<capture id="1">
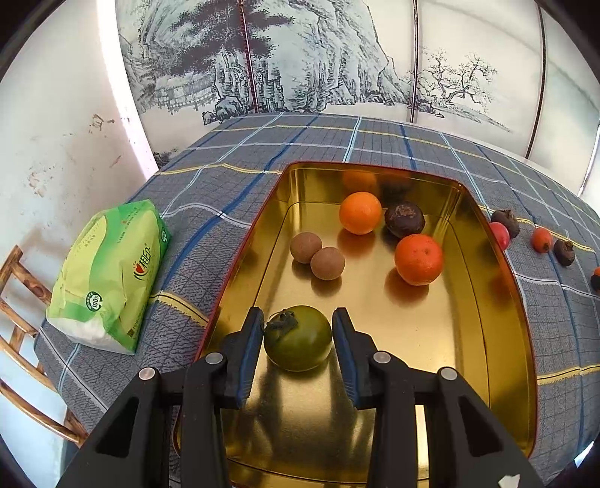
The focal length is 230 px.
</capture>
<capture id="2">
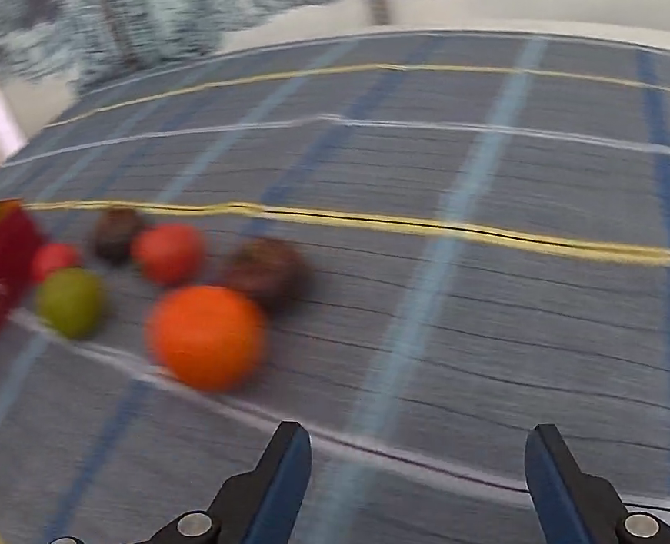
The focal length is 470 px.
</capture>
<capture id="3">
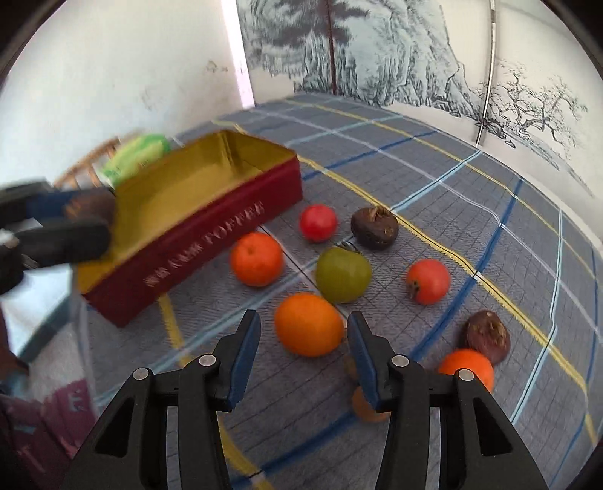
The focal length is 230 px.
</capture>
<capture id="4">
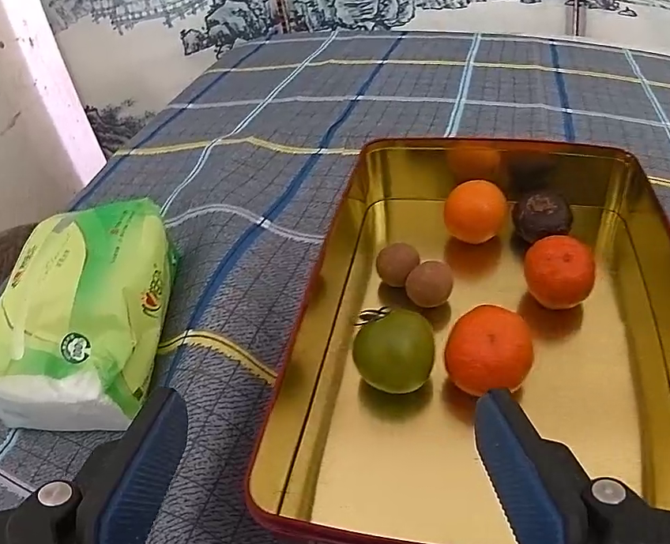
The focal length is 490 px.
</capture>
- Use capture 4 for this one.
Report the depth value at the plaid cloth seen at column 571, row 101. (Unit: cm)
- roughly 41.7cm
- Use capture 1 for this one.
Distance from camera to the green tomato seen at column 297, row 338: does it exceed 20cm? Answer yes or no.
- no
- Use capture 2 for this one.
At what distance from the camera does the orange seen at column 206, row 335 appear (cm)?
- roughly 16.3cm
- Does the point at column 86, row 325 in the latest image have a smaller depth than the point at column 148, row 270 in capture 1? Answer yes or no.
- no
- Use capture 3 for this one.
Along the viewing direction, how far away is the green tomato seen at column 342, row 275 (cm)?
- roughly 14.1cm
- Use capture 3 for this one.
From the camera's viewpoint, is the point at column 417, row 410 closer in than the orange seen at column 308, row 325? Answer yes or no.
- yes
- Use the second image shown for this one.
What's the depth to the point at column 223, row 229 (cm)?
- roughly 26.4cm
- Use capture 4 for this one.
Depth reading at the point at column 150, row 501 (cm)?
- roughly 8.2cm
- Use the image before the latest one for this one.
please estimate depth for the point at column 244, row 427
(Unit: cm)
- roughly 10.7cm
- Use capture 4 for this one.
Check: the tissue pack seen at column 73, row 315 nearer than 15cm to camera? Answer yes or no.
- no
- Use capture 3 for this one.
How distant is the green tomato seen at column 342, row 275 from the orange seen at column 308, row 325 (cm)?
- roughly 4.4cm
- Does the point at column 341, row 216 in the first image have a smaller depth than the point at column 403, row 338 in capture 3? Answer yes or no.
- no
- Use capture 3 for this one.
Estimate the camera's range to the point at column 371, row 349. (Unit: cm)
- roughly 8.5cm
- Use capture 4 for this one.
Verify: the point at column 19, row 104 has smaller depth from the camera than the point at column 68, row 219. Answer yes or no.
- no
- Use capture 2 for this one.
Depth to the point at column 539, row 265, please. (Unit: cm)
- roughly 18.4cm
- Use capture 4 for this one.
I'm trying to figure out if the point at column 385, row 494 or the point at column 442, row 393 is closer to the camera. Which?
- the point at column 385, row 494
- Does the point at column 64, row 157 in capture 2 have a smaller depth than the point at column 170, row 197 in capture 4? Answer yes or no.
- no
